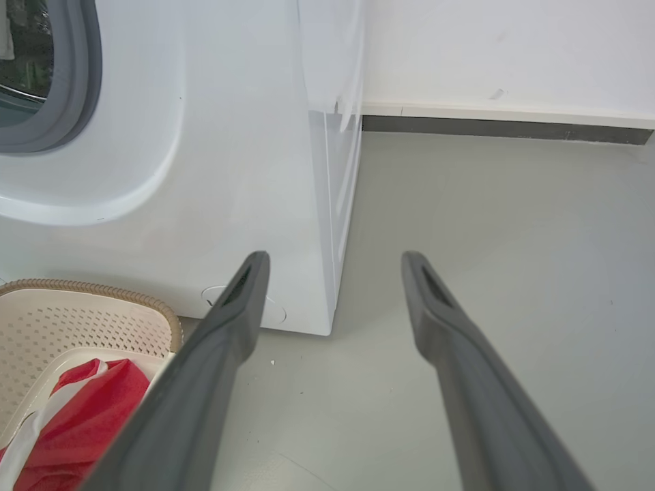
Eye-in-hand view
white wall pixel - column 509, row 47
more distant of the spot at pixel column 98, row 191 / the spot at pixel column 273, row 397 - the spot at pixel column 273, row 397
direct distance the spot at pixel column 438, row 53–the spot at pixel column 99, row 28 - 69 cm
